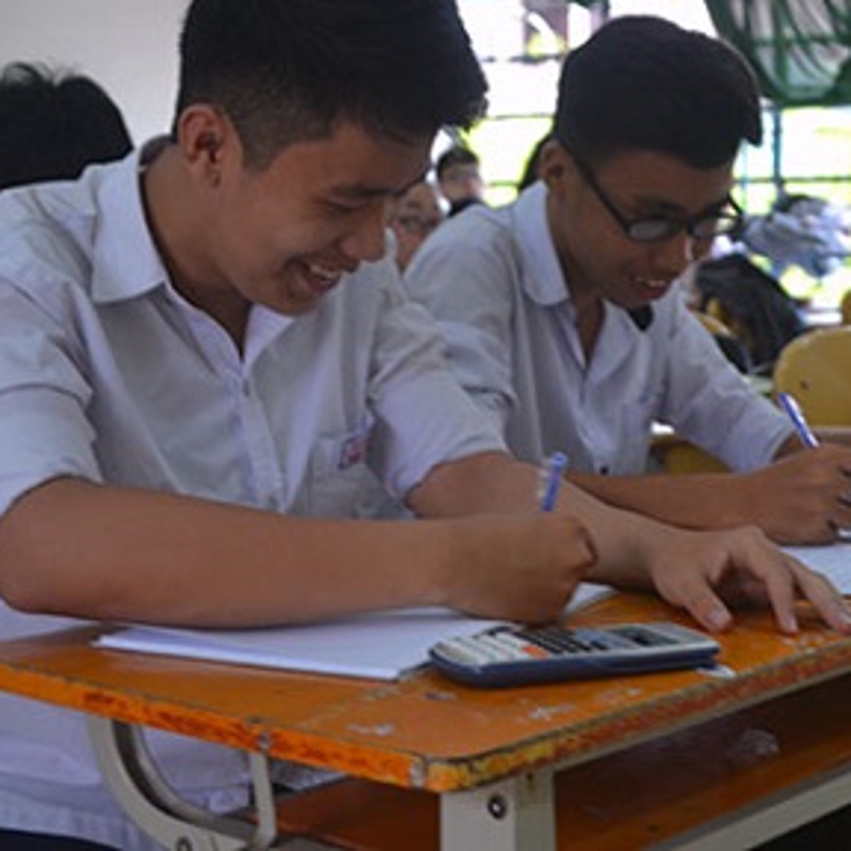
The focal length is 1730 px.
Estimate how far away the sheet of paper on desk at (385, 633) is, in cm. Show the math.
Edges: (96, 643), (608, 595)
Physical span ≈ 32.5 cm
Span in pixels = √((608 - 96)² + (643 - 595)²) = 514 px
Distance = focal length × physical span / span in pixels = 1730 × 32.5 / 514 = 109.4 cm
